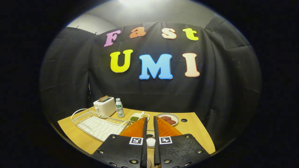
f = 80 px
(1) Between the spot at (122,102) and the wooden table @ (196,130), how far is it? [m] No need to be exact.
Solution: roughly 0.82 metres
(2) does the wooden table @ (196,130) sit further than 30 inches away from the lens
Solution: no
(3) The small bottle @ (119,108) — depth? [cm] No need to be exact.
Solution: roughly 55 centimetres
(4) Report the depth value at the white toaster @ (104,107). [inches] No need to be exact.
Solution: roughly 20 inches
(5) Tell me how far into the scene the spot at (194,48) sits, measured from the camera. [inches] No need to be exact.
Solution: roughly 26 inches
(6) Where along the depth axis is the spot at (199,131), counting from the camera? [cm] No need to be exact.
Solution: roughly 36 centimetres
